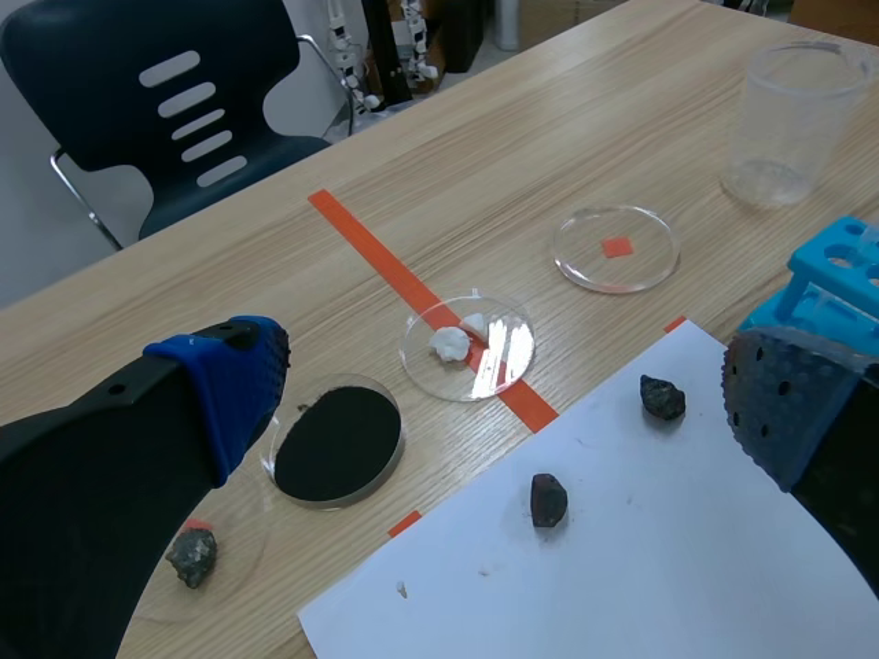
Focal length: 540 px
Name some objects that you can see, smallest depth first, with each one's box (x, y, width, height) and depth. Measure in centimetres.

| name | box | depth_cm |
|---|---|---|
| blue test tube rack | [740, 217, 139, 137] | 26.6 |
| dark rock | [530, 474, 37, 53] | 27.2 |
| white paper sheet | [299, 323, 580, 336] | 27.5 |
| dark rock | [165, 529, 52, 60] | 27.9 |
| dark rock | [640, 375, 45, 45] | 29.8 |
| clear glass dish | [135, 465, 136, 157] | 30.7 |
| clear glass dish | [260, 373, 145, 136] | 31.0 |
| black powder dish | [272, 376, 130, 132] | 31.6 |
| clear plastic beaker | [722, 41, 152, 165] | 33.0 |
| white stone | [429, 327, 41, 35] | 33.7 |
| clear glass dish | [400, 290, 136, 112] | 33.8 |
| white stone | [460, 313, 28, 30] | 34.7 |
| clear glass dish | [553, 206, 127, 88] | 38.7 |
| black chair | [0, 0, 354, 248] | 84.1 |
| cardboard box | [365, 27, 81, 69] | 174.0 |

